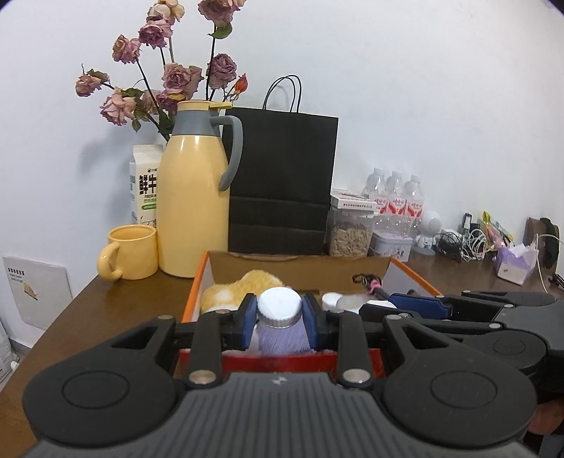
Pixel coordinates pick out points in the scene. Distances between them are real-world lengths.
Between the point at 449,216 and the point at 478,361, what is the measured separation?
0.89m

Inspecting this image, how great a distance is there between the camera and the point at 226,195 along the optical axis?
1.497ft

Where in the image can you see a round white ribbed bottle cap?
(280,307)

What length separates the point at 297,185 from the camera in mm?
577

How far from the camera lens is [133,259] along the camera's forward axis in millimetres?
404

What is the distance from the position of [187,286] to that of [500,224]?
113.1 centimetres

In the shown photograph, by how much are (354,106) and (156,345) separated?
2.384 ft

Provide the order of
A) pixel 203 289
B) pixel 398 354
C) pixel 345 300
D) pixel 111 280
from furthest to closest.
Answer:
pixel 111 280, pixel 345 300, pixel 203 289, pixel 398 354

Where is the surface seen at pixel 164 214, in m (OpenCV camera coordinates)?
(-0.200, -0.036, 0.425)

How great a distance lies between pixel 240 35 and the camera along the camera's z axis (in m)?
0.55

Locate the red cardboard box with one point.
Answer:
(278, 363)

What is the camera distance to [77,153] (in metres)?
0.58

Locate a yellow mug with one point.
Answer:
(129, 252)

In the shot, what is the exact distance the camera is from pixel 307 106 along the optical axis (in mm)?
628

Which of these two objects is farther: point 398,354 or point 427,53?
point 427,53

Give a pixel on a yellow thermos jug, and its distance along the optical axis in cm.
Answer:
(192, 197), 41.6 cm

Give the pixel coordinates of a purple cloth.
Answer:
(280, 340)

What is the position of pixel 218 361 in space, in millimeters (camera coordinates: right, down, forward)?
(-18, 36, 67)

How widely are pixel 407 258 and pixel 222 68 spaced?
62.3 cm

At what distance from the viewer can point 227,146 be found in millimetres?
543

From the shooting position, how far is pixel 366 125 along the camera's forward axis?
657 millimetres

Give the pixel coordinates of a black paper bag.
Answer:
[282, 183]

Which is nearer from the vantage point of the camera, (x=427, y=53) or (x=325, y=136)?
(x=325, y=136)
